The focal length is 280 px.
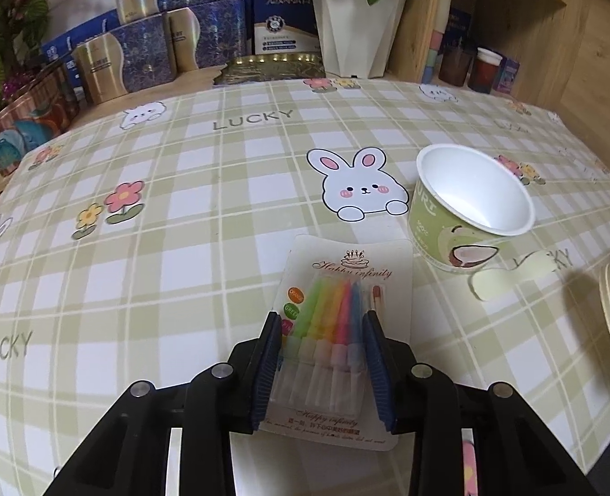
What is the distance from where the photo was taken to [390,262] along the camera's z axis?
0.173 meters

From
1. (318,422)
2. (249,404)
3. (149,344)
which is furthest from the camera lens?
(149,344)

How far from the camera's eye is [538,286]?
0.161 m

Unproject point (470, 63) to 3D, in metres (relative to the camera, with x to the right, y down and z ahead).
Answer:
(0.387, -0.443, 0.471)

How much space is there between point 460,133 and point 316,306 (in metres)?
0.304

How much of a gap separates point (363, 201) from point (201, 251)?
0.123m

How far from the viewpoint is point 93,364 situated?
0.124 meters

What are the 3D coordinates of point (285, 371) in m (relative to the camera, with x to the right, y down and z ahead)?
(-0.010, 0.057, 0.122)

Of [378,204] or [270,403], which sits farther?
[378,204]

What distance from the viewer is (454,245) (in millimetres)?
146

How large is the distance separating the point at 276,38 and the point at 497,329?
718 mm

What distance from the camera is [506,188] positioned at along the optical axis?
0.156 m

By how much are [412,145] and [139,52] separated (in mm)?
567

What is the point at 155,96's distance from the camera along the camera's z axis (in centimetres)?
43.4

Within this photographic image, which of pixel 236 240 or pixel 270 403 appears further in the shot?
pixel 236 240

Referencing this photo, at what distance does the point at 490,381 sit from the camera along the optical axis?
12.3 cm

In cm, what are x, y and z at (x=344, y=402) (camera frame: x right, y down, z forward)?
(1.7, 6.9, 11.1)

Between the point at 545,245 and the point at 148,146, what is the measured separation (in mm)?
415

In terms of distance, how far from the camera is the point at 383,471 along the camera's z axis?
3.91 inches

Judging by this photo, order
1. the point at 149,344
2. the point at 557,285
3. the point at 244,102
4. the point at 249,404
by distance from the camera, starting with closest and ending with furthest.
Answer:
1. the point at 249,404
2. the point at 149,344
3. the point at 557,285
4. the point at 244,102

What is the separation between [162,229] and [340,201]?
135 mm

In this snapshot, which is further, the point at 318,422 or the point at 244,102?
the point at 244,102

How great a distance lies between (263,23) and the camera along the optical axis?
504 millimetres
